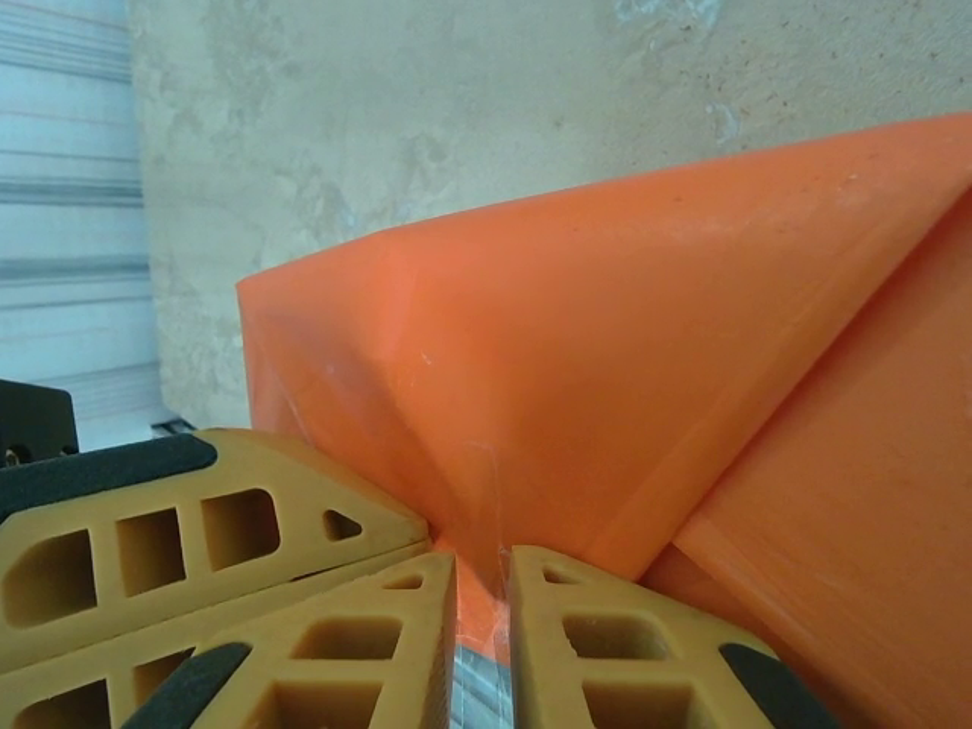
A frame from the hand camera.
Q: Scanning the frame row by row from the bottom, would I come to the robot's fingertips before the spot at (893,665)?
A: No.
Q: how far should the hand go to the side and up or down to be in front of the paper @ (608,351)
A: 0.6 inches to the right, then 1.6 inches up.
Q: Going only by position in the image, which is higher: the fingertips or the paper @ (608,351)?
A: The paper @ (608,351).
